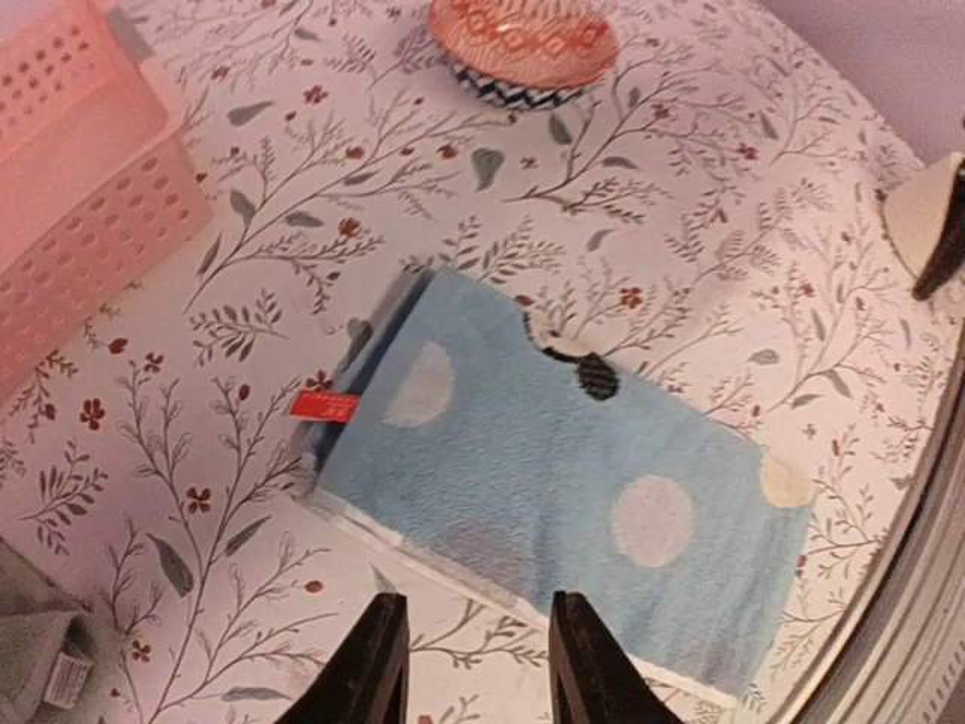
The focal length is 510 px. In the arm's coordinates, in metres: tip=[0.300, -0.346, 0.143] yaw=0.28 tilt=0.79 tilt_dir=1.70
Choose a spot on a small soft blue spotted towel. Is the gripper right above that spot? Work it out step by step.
Small soft blue spotted towel: pixel (517, 466)
Where the gripper would land: (437, 566)
Offset right in the image: about 0.036 m
Offset up in the image: about 0.047 m
Image right, in the arm's axes = (cos(yaw), sin(yaw)) = (cos(0.28), sin(0.28)) = (0.961, 0.276)
Image up, in the arm's axes = (-sin(yaw), cos(yaw)) = (-0.276, 0.961)
Move = offset right * image right + offset up * image up = 0.036 * (0.961, 0.276) + 0.047 * (-0.276, 0.961) = (0.022, 0.055) m
Target = tip + move = (0.300, -0.346) + (0.022, 0.055) = (0.322, -0.291) m
Length of the move = sqrt(0.022^2 + 0.055^2) = 0.059 m
Lined up (within 0.02 m)? 0.059 >= 0.02, so no
